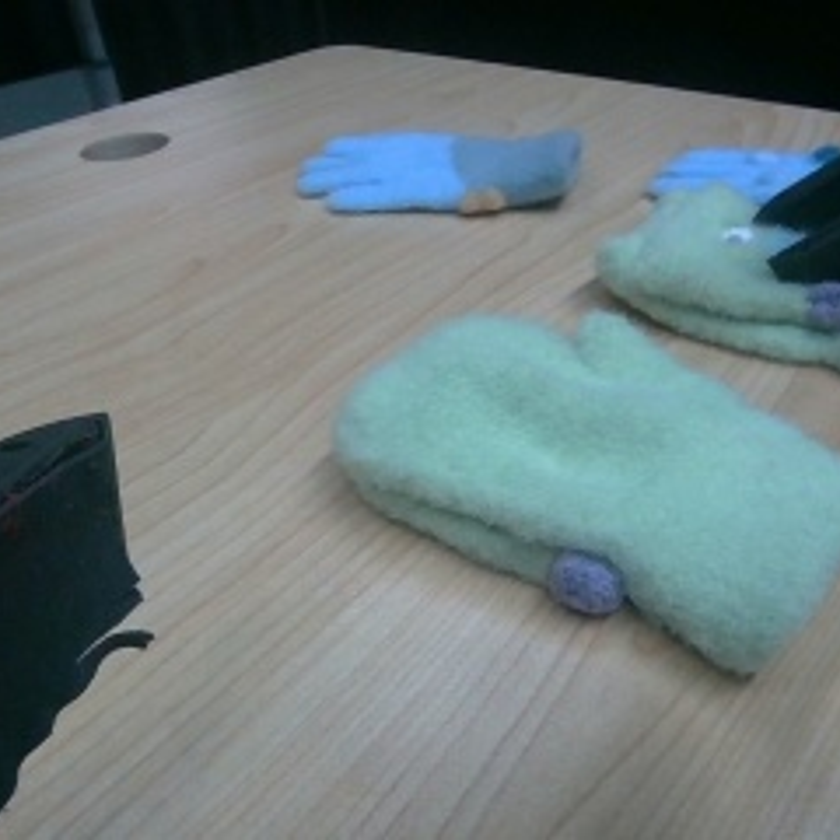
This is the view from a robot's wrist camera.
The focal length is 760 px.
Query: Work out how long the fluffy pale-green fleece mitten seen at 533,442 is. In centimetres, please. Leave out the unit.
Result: 10.6
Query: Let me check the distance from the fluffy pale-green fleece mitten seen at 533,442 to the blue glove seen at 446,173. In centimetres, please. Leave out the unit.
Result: 20.2
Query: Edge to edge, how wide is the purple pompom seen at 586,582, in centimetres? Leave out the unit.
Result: 1.4
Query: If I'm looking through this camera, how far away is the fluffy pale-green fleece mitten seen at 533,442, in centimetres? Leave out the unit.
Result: 17.2
